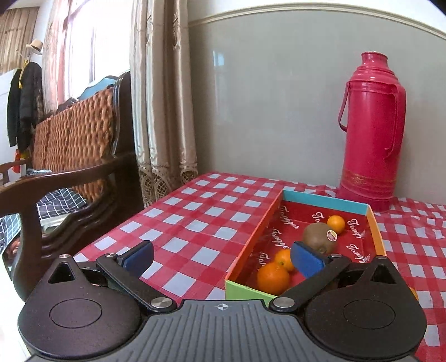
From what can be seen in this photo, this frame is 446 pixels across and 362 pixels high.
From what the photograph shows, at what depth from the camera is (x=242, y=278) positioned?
0.705 ft

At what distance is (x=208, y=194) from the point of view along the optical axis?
49.7 cm

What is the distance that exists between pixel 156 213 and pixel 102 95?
0.626 metres

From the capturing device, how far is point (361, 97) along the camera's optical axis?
327 mm

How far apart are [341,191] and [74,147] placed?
3.662ft

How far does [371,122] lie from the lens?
1.076 feet

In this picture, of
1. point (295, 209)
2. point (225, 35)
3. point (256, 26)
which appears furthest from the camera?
point (225, 35)

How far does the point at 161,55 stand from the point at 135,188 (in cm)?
47.5

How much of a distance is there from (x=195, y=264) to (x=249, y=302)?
227 mm

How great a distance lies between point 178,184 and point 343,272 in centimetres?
64.6

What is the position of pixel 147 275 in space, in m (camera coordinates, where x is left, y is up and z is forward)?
(0.102, -0.112, 0.252)

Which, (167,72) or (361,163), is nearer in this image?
(361,163)

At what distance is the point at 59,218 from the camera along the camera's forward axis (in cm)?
57.1

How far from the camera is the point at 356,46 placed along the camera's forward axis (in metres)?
0.373

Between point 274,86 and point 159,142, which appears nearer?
point 274,86

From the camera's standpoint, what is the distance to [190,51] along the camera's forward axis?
1.971 feet

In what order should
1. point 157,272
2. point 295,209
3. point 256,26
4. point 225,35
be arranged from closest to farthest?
point 157,272
point 295,209
point 256,26
point 225,35

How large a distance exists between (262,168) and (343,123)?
0.922ft

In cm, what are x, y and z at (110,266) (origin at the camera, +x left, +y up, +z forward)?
(5.0, -3.3, 7.9)

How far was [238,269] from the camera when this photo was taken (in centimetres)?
20.0

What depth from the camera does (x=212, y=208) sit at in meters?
0.430

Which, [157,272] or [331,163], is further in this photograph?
[331,163]

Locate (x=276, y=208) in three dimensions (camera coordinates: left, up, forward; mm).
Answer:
(-91, -28, 342)
